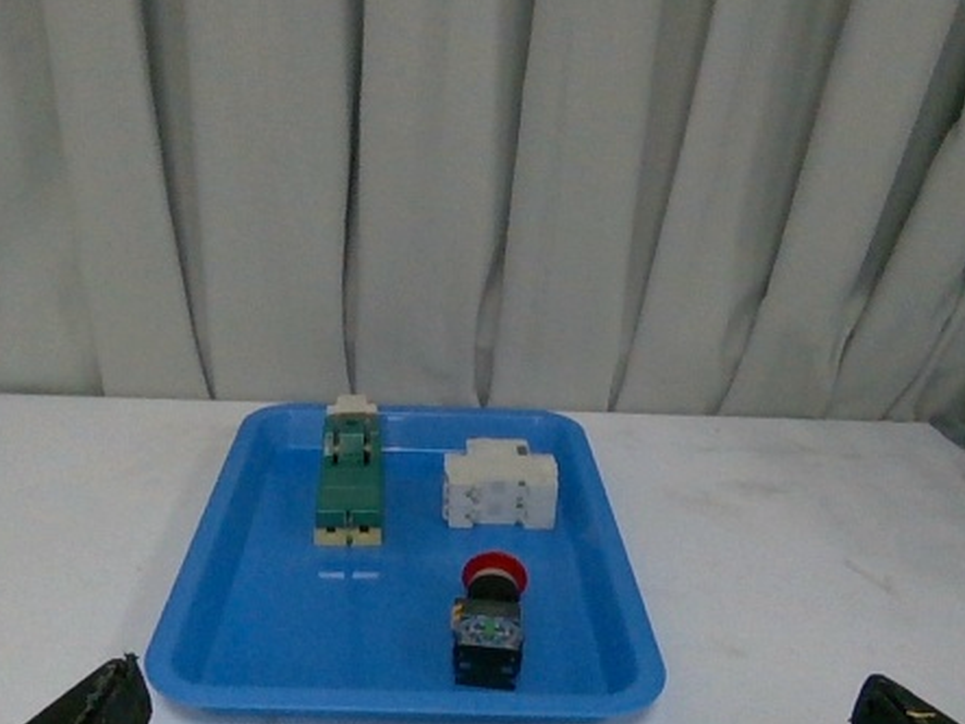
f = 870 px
How far the fingers are from the blue tray at (279, 624)?
a) 0.416 m
b) 0.229 m
a
